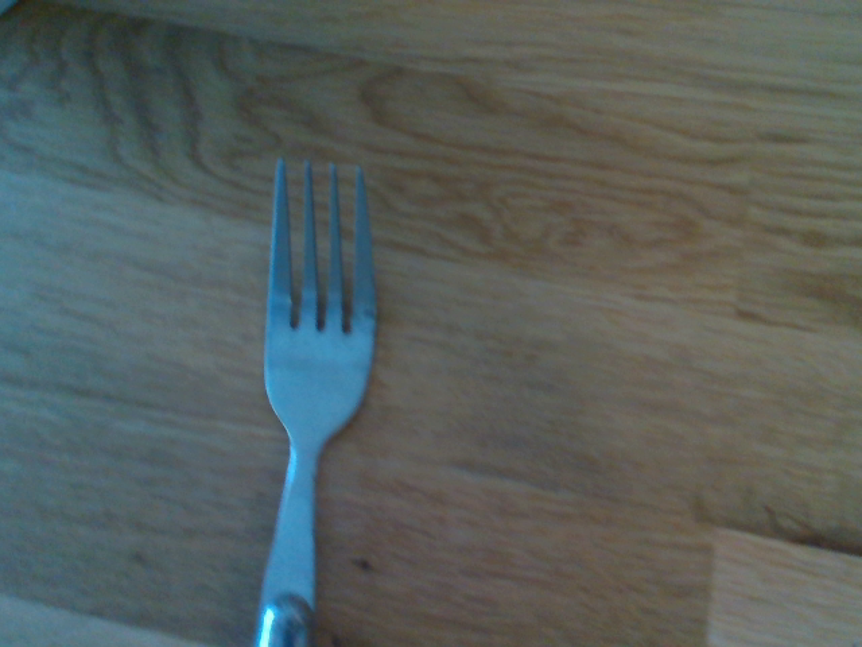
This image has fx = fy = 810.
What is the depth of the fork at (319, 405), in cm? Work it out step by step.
Actual size ≈ 2.2 cm
Edge pixels: (270, 403), (358, 407)
Size in the image = √((358 − 270)² + (407 − 403)²) = 88 px
Distance from the camera = focal length × actual size ÷ size in the image = 810 × 2.2 ÷ 88 = 20.3 cm
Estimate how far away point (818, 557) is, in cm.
19.3
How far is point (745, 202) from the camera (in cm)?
21.4
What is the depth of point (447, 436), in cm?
20.2
